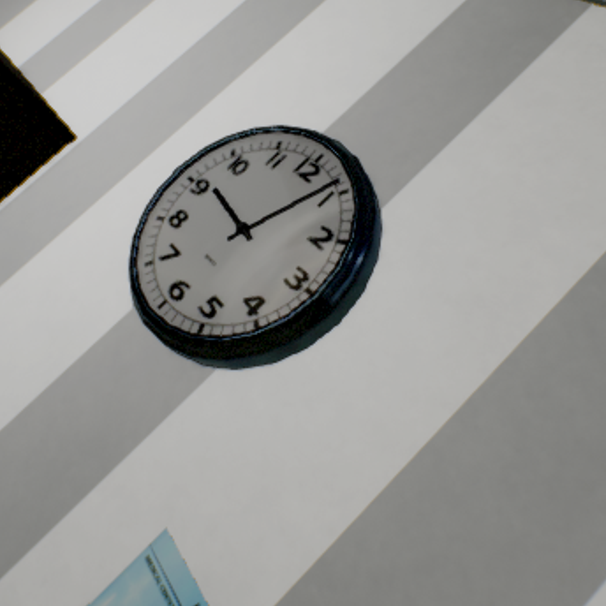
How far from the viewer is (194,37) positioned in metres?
1.71

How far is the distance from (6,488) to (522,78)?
4.64 feet

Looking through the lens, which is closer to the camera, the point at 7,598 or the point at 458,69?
the point at 7,598

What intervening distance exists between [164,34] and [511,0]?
1102 mm

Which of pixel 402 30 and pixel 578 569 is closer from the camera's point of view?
pixel 578 569

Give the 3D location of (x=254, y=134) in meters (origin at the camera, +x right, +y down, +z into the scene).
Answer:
(-0.12, -0.42, 1.33)

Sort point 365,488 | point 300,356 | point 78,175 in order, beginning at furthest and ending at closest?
1. point 78,175
2. point 300,356
3. point 365,488

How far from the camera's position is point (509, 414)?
957 mm

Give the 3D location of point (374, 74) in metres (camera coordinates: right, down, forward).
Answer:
(0.18, -0.59, 1.37)

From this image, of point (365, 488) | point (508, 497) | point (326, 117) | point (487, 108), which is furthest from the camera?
point (326, 117)

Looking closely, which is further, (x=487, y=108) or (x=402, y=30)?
(x=402, y=30)

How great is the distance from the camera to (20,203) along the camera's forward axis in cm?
163

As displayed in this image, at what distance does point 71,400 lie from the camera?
1264 mm

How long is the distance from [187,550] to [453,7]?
1.36m

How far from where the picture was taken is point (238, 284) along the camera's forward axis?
117cm

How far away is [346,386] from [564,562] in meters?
0.41

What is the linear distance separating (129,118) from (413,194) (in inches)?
37.2

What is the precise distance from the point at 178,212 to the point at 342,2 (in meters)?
0.81

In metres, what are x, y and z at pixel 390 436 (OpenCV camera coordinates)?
(0.15, 0.21, 1.01)

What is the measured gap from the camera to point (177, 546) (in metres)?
1.05

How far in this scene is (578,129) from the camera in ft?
3.66

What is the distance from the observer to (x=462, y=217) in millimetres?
1125

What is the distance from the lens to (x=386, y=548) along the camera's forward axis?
0.94 m
